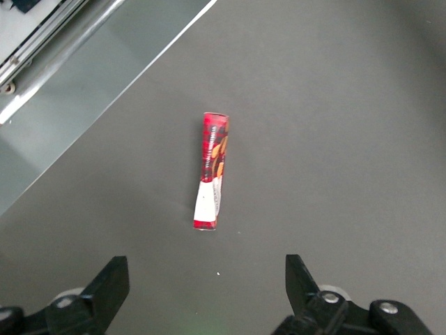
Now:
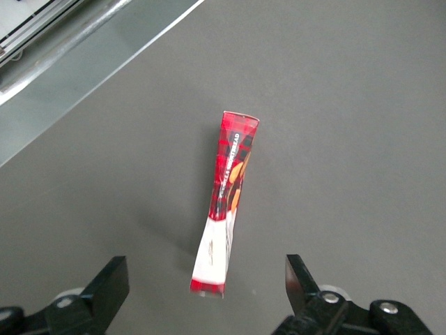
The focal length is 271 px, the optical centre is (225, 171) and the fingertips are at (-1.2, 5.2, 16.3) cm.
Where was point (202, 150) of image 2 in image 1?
[194, 137]
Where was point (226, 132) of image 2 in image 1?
[207, 126]
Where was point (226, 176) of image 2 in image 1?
[209, 154]
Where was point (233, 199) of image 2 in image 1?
[218, 169]
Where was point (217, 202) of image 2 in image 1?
[205, 170]
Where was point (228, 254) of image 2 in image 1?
[216, 204]
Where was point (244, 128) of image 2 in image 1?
[218, 123]
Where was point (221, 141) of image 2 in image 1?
[204, 132]
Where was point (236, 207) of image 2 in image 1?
[221, 175]
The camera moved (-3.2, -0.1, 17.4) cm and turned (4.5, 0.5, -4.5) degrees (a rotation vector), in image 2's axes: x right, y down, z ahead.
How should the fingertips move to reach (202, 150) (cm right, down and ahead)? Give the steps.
Match in image 1: (194, 137)
Lens distortion: small
Corrected for the turn = (194, 137) rotated by (-4.5, -0.5, 4.5) degrees = (194, 156)
Parallax in x = 194 − 202 = -8 px, too small to triangulate
Depth by eye ≈ 40.6 cm
Right of the camera = (x − centre x) × depth / focal length = (202 − 225) × 40.6 / 271 = -3.4 cm
Down from the camera = (y − centre y) × depth / focal length = (150 − 171) × 40.6 / 271 = -3.1 cm
From the fingertips = (right, down, depth) − fingertips = (-3.4, -3.1, 40.6) − (-1.2, 5.2, 16.3) = (-2.2, -8.3, 24.3) cm
Between the fingers? no
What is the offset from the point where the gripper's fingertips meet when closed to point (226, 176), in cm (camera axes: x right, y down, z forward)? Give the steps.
Match in image 1: (209, 154)
Lens distortion: small
Corrected for the turn = (209, 154) rotated by (-4.5, -0.5, 4.5) degrees = (207, 174)
Parallax in x = 207 − 226 = -19 px
Pixels from centre = 207 − 225 = -18 px
Depth = (focal length × move right − pixels from centre × move ahead) / parallax = (271 × (-3.2) − (-18) × 17.4) / (-19) = (-867.2 − (-313.2)) / (-19) = -554 / (-19) = 29.2 cm
Right of the camera = (x − centre x) × depth / focal length = (226 − 225) × 29.2 / 271 = 0.1 cm
Down from the camera = (y − centre y) × depth / focal length = (176 − 171) × 29.2 / 271 = 0.5 cm
From the fingertips = (right, down, depth) − fingertips = (0.1, 0.5, 29.2) − (-1.2, 5.2, 16.3) = (1.3, -4.7, 12.9) cm
Between the fingers? no
